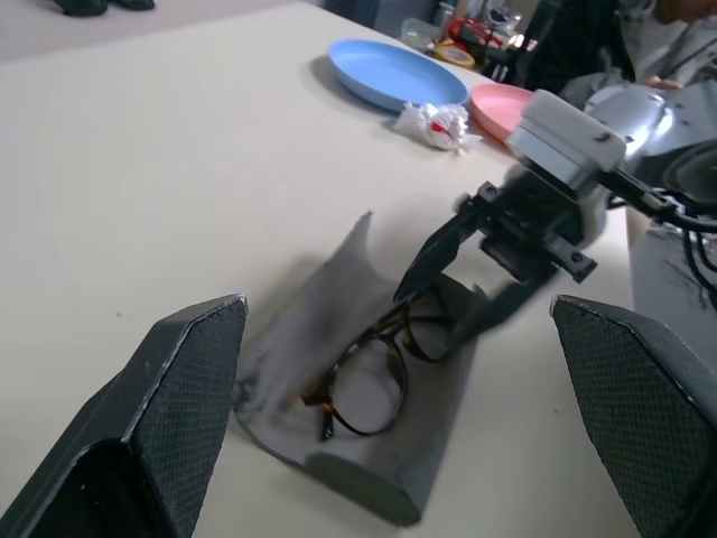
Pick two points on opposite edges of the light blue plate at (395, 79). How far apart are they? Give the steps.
True size ≈ 18.9 cm
Endpoints: (329, 57), (464, 102)
Size in pixels = √((464 − 329)² + (102 − 57)²) = 142 px
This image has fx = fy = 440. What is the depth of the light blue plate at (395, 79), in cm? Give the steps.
Depth = focal length × true size / size in pixels = 440 × 18.9 / 142 = 58.6 cm
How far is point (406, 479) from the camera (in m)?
0.208
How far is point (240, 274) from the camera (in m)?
0.283
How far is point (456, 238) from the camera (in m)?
0.270
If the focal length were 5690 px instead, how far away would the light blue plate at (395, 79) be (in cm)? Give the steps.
Depth = focal length × true size / size in pixels = 5690 × 18.9 / 142 = 757.3 cm
